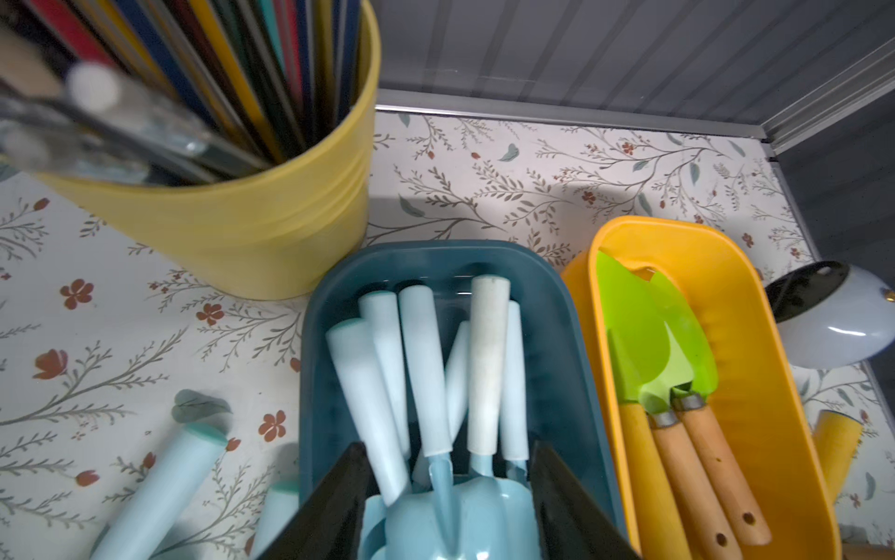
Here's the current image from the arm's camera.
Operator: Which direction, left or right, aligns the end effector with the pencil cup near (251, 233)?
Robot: left
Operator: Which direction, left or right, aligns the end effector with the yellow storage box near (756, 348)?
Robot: right
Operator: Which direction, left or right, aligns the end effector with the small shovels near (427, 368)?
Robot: left
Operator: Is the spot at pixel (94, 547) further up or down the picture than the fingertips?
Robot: down
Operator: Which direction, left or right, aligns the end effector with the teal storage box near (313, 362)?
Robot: left
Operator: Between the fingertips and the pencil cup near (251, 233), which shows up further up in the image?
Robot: the pencil cup near (251, 233)
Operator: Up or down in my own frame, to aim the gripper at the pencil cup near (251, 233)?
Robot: up
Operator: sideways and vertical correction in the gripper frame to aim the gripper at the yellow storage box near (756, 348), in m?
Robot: right: 0.245 metres, then down: 0.069 metres
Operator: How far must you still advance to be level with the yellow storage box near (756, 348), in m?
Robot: approximately 0.136 metres
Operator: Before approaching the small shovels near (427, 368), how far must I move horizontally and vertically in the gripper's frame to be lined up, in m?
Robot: left: 0.012 metres, then down: 0.048 metres
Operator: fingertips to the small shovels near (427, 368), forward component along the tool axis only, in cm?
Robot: approximately 9.0 centimetres
